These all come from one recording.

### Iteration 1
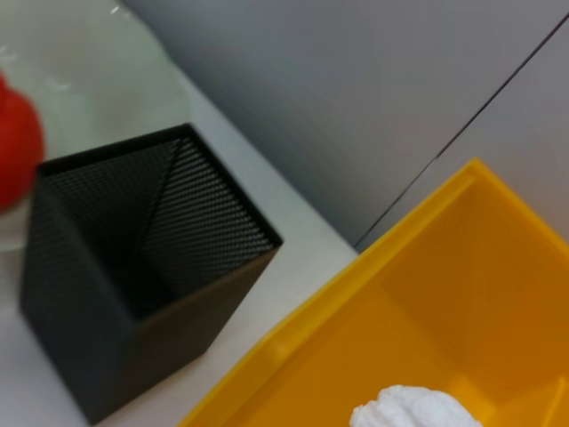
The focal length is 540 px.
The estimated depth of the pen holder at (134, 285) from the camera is 11.8 inches.

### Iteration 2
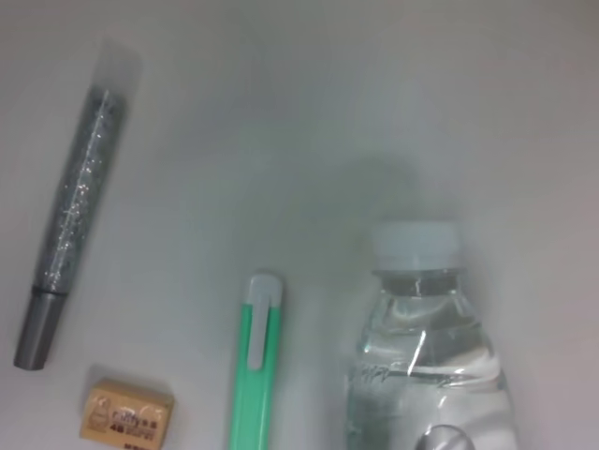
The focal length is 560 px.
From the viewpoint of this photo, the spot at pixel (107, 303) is 9.2 inches away.
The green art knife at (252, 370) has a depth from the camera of 9.0 inches.

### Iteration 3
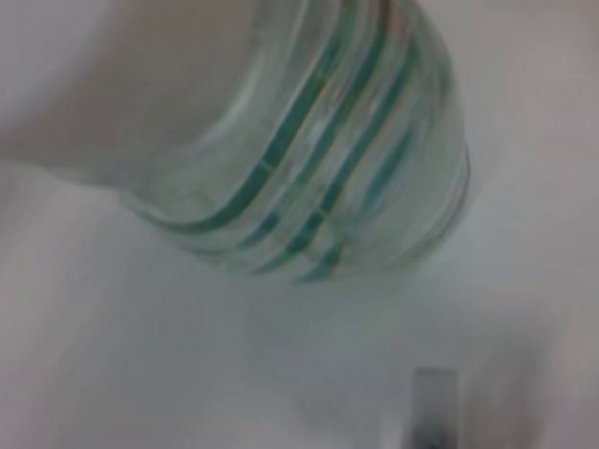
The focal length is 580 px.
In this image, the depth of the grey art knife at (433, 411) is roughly 7.8 inches.
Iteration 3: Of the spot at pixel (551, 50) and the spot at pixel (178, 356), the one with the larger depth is the spot at pixel (178, 356).
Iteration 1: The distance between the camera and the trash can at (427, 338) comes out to 14.5 inches.
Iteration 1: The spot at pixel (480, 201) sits 12.6 inches from the camera.
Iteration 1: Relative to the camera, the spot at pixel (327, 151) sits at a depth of 16.7 inches.
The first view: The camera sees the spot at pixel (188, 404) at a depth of 11.0 inches.
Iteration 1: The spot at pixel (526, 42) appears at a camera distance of 12.0 inches.
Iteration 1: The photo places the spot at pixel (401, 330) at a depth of 14.4 inches.
